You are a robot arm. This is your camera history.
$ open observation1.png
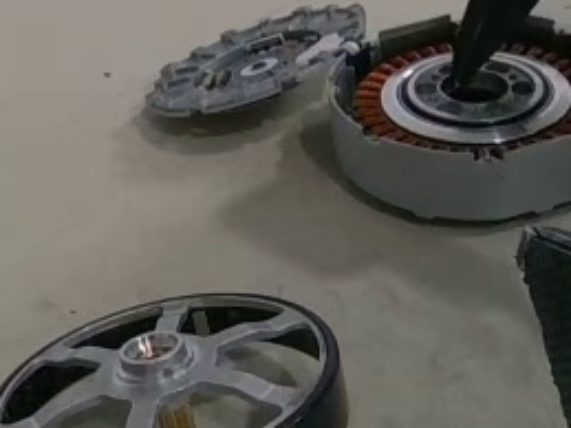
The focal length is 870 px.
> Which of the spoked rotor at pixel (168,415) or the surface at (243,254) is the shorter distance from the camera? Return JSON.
{"result": "spoked rotor at pixel (168,415)"}
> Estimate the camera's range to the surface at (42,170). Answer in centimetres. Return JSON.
{"result_cm": 29.7}
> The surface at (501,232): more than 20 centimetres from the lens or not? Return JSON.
{"result": true}
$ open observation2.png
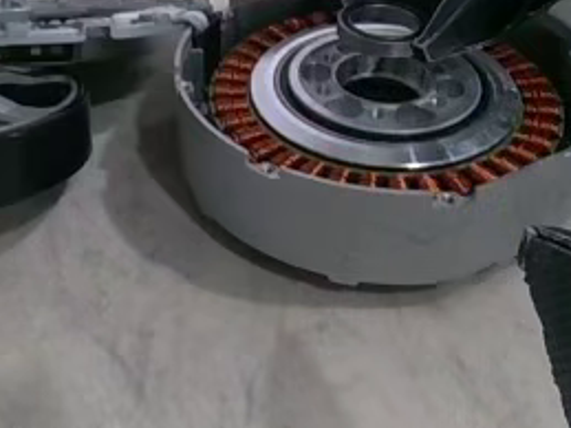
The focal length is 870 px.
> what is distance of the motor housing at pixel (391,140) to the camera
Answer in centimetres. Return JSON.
{"result_cm": 15.7}
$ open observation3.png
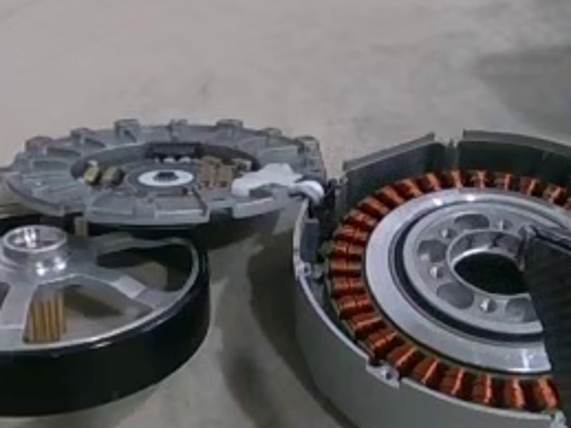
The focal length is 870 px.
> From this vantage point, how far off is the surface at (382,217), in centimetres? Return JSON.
{"result_cm": 19.4}
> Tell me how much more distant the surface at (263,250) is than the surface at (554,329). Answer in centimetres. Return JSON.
{"result_cm": 10.9}
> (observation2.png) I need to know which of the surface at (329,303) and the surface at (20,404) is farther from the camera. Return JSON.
{"result": "surface at (329,303)"}
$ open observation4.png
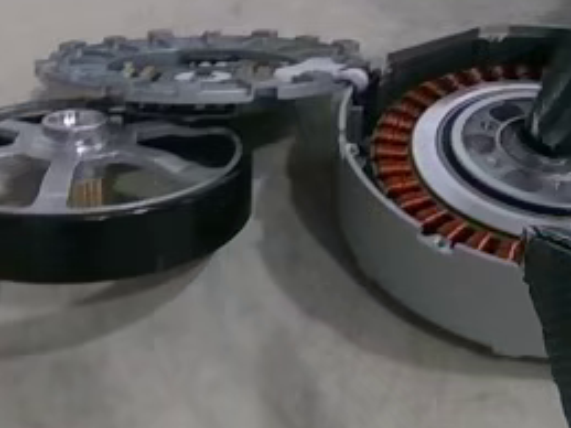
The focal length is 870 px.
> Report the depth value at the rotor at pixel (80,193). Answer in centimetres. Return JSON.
{"result_cm": 15.2}
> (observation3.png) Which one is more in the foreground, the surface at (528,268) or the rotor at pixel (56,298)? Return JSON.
{"result": "surface at (528,268)"}
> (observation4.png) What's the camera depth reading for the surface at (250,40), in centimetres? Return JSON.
{"result_cm": 23.5}
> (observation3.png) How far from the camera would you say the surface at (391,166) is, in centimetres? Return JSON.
{"result_cm": 20.1}
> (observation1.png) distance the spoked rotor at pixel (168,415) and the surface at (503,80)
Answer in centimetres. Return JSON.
{"result_cm": 15.3}
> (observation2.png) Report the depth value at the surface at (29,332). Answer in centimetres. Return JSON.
{"result_cm": 14.4}
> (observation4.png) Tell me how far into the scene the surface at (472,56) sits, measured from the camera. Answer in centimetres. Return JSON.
{"result_cm": 20.1}
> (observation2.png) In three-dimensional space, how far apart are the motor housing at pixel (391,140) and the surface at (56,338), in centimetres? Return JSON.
{"result_cm": 6.9}
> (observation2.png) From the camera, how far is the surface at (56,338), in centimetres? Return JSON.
{"result_cm": 14.4}
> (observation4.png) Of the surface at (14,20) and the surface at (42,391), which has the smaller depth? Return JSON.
{"result": "surface at (42,391)"}
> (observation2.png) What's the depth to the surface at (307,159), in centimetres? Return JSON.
{"result_cm": 15.5}
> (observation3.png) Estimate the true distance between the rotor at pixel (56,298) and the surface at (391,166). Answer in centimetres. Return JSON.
{"result_cm": 8.3}
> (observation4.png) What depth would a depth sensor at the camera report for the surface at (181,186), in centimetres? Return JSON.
{"result_cm": 15.8}
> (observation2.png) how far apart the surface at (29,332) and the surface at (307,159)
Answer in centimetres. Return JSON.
{"result_cm": 5.7}
